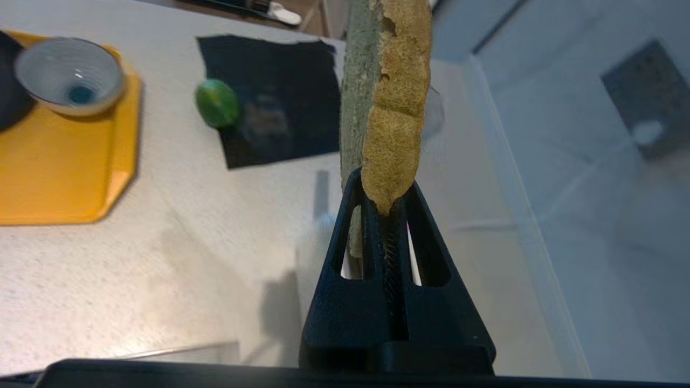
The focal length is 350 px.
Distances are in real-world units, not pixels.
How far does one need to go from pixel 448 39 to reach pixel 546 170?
50.5cm

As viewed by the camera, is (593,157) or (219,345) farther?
(593,157)

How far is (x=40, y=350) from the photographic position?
398mm

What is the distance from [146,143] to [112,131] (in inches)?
1.85

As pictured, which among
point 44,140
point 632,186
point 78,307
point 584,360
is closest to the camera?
point 78,307

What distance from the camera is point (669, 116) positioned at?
53.3 cm

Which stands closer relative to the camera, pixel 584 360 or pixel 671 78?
pixel 671 78

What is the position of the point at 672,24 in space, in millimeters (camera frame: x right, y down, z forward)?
(497, -263, 533)

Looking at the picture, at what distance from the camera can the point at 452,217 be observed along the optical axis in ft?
2.330

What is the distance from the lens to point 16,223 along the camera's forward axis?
429 mm

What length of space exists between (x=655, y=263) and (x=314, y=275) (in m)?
0.542

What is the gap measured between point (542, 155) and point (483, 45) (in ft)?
1.117

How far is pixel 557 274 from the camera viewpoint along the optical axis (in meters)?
0.697

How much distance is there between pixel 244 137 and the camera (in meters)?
0.603

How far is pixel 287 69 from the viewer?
0.700 m

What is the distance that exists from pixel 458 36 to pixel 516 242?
58.8 cm

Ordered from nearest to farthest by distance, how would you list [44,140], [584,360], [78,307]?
1. [78,307]
2. [44,140]
3. [584,360]

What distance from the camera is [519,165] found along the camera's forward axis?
0.781 metres

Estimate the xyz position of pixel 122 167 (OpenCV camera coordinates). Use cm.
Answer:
(-31.3, -3.9, 48.2)

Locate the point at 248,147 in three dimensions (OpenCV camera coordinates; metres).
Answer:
(-0.171, -0.083, 0.598)

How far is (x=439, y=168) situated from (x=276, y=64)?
0.400 meters

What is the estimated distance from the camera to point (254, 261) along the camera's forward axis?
1.732 ft
